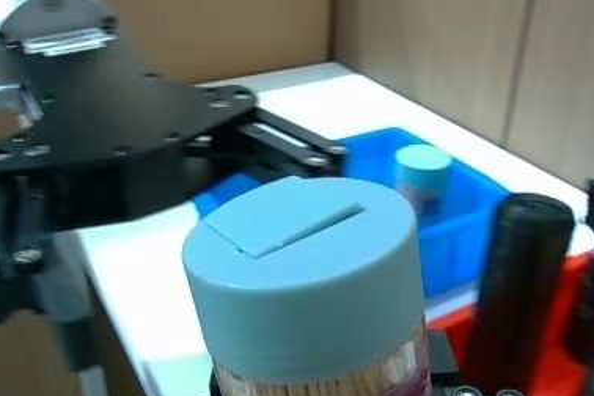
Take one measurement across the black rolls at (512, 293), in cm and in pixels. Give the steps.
Actual size ≈ 3.8 cm
Opposite edges: (480, 286), (551, 303)
Size in pixels = √((551 - 480)² + (303 - 286)²) = 73 px
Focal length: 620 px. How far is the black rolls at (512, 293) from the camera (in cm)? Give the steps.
Depth = focal length · actual size / size in pixels = 620 · 3.8 / 73 = 32.3 cm
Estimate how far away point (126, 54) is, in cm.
23.7
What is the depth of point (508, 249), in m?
0.327
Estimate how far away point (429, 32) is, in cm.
82.6
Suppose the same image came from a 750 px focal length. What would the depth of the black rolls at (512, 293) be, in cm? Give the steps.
Depth = focal length · actual size / size in pixels = 750 · 3.8 / 73 = 39.0 cm
